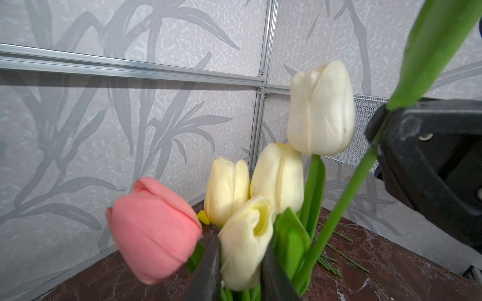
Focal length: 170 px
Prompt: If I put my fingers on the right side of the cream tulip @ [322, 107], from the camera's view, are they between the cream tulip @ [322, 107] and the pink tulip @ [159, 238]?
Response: no

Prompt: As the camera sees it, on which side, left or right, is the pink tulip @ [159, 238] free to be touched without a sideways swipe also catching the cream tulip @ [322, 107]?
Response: left

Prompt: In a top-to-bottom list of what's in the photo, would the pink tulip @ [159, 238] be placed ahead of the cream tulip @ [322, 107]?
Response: no

